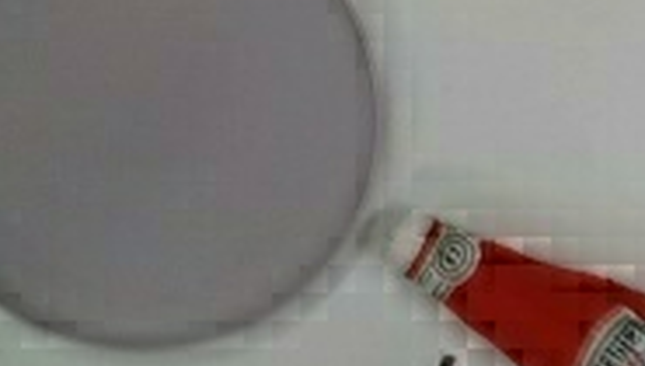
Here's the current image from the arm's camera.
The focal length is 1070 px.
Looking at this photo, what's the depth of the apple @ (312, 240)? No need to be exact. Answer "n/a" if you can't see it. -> n/a
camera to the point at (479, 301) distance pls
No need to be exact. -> 53 cm
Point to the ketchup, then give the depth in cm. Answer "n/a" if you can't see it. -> (594, 350), 51 cm
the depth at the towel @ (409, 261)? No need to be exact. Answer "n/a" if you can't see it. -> n/a
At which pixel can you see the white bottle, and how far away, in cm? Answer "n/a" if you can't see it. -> n/a
